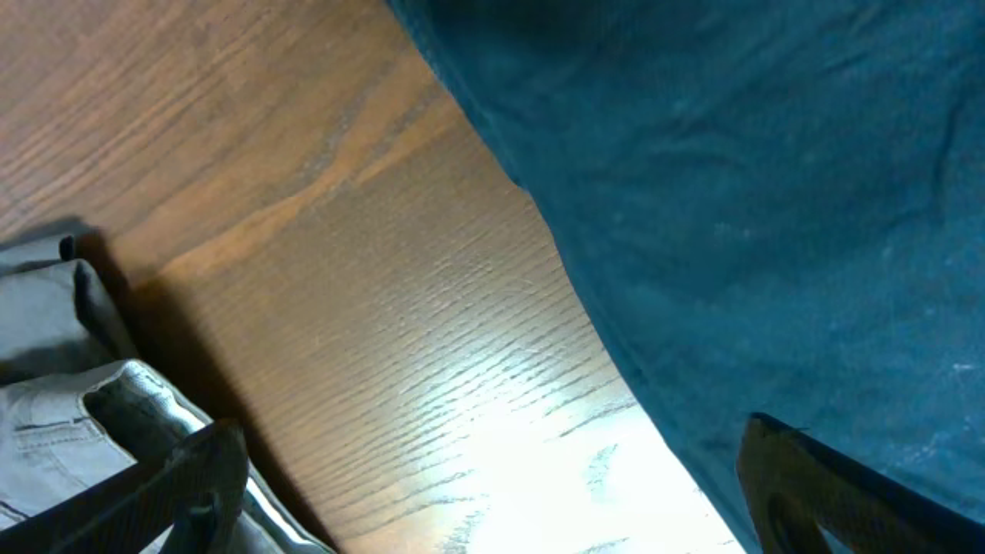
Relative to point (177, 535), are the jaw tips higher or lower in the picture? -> Higher
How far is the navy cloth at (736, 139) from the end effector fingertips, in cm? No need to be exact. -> Approx. 19 centimeters
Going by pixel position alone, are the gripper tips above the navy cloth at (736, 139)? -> No
